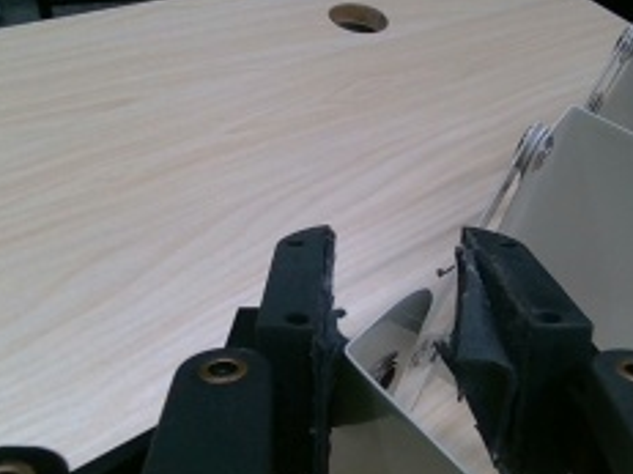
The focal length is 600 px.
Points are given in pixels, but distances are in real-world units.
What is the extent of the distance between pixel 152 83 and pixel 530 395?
372 mm

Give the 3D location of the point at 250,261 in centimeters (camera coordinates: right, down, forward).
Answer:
(-3.3, 1.3, 30.5)

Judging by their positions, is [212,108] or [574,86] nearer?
[212,108]

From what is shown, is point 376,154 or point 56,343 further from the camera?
point 376,154

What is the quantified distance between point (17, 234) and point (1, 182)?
0.041m

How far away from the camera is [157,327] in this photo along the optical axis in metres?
0.273

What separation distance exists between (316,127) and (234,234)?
0.352 ft

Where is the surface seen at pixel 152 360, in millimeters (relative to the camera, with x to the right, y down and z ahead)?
(-71, 54, 261)

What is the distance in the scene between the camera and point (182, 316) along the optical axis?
0.911ft

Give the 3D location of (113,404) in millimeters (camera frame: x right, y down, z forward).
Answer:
(-83, 69, 246)

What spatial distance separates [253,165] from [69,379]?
15.9 cm

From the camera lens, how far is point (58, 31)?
1.408ft

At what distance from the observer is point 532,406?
73 mm

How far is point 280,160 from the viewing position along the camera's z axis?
1.180 feet

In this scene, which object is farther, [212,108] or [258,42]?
[258,42]

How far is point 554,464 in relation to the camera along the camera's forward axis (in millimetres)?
76

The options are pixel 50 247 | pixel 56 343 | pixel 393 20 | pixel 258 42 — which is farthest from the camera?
pixel 393 20

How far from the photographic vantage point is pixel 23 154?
1.114 ft

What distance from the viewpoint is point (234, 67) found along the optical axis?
42.2 cm

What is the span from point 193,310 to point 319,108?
0.590ft

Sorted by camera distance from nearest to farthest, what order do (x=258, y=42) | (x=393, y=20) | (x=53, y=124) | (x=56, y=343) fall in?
(x=56, y=343) → (x=53, y=124) → (x=258, y=42) → (x=393, y=20)

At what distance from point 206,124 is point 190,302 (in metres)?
0.136

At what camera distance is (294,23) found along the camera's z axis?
473 millimetres
